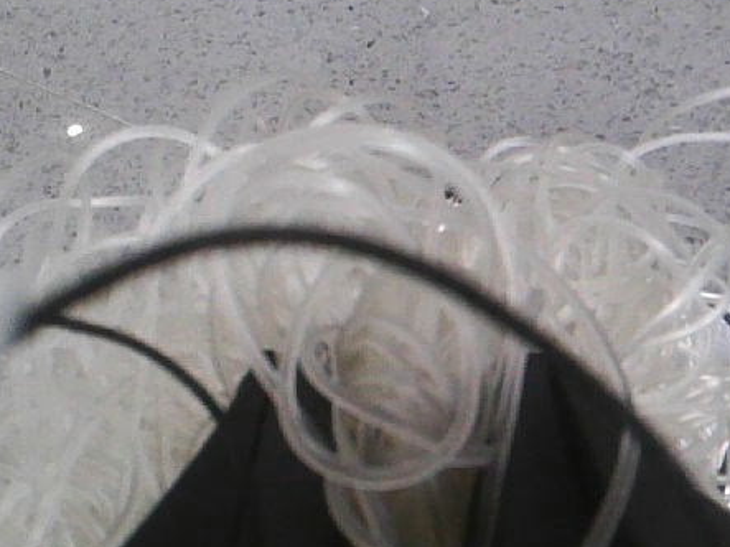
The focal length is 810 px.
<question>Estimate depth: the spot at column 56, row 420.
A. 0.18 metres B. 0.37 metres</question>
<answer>A.</answer>
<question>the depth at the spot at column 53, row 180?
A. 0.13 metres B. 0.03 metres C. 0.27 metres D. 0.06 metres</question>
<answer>C.</answer>
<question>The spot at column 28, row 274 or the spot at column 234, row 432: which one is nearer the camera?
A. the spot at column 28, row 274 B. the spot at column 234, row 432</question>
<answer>B.</answer>
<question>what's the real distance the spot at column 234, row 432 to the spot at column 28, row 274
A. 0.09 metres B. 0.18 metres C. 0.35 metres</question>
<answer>B.</answer>
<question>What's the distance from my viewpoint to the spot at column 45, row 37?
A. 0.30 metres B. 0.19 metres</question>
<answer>A.</answer>
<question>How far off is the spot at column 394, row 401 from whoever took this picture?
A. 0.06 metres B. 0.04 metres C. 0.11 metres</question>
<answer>C.</answer>
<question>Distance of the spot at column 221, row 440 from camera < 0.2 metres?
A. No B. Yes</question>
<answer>B.</answer>
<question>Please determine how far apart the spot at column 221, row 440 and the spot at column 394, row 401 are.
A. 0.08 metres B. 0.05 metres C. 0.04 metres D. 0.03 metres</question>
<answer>D.</answer>
